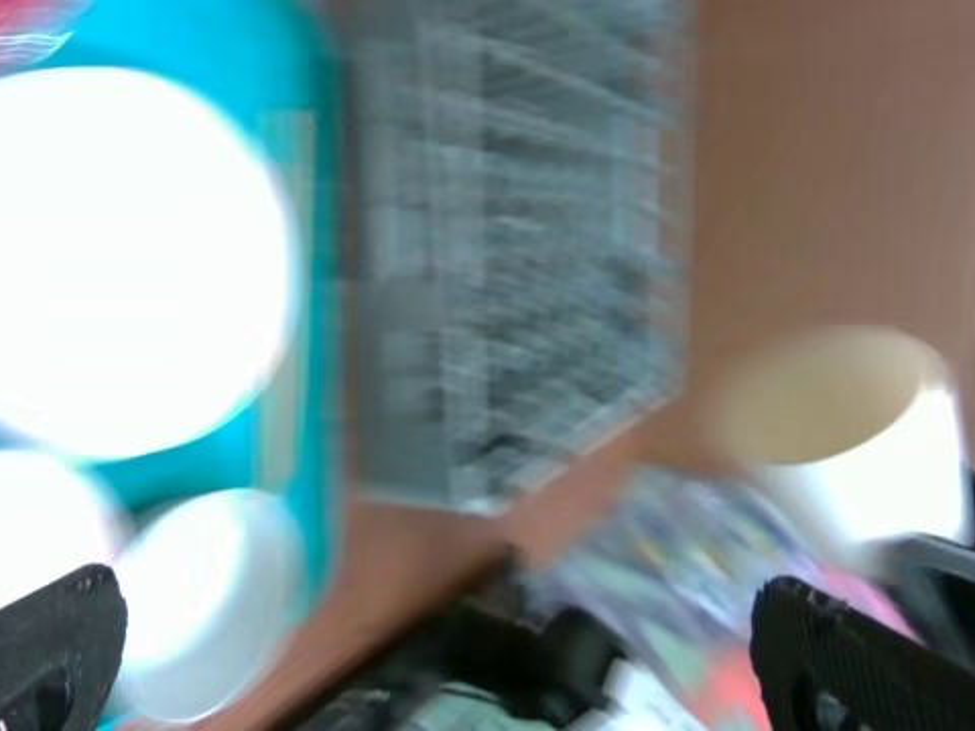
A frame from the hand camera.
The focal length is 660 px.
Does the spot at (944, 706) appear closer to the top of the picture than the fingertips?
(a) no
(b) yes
a
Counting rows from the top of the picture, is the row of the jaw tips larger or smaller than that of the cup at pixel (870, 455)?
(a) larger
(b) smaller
a
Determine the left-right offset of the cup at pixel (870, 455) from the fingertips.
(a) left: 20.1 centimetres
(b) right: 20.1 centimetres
b
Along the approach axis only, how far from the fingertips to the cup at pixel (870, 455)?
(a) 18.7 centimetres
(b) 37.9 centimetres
a
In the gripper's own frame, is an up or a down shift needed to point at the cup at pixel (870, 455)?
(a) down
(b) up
a
